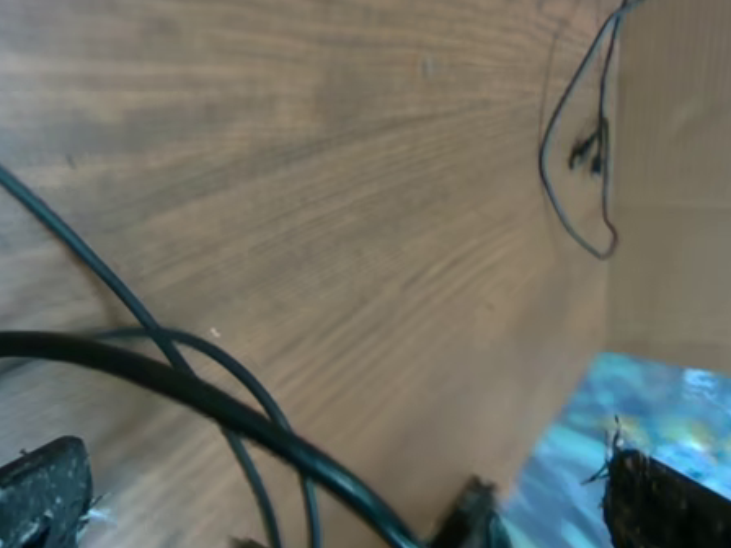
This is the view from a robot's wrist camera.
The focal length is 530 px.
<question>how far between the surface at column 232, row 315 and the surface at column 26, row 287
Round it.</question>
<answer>8 centimetres</answer>
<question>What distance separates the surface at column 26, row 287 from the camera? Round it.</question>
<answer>16 centimetres</answer>
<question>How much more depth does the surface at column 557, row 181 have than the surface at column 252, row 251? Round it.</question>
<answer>29 centimetres</answer>
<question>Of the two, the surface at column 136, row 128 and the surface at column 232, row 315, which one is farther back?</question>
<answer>The surface at column 232, row 315</answer>
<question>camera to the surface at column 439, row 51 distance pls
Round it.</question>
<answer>32 centimetres</answer>
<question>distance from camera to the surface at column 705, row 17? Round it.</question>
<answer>57 centimetres</answer>
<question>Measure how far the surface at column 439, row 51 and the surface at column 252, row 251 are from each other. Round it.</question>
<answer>18 centimetres</answer>
